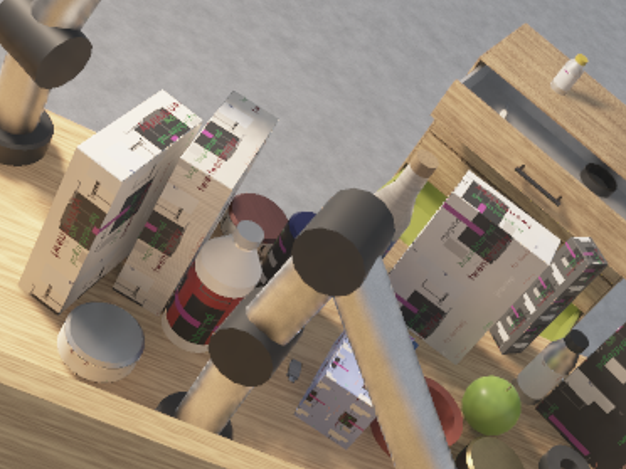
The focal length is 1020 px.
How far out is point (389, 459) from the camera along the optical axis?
3.858 feet

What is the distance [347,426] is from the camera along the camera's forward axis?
1.134 metres

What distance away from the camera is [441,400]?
47.99 inches

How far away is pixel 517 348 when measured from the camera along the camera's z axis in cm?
139.7

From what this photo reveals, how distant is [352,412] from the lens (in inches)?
44.12

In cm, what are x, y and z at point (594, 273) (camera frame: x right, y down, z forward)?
(36.2, 4.9, 129.4)

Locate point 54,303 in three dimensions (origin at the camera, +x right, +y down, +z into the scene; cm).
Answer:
(-27.1, 7.3, 109.4)

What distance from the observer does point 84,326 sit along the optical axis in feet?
3.493

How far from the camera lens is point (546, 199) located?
7.510 feet

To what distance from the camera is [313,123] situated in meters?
2.973

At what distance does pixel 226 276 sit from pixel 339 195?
25.2cm

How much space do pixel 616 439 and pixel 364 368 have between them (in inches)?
22.60

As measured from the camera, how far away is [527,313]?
53.32 inches

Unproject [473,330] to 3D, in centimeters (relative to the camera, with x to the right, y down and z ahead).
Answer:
(20.6, 12.2, 129.6)

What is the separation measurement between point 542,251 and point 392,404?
43.8 cm
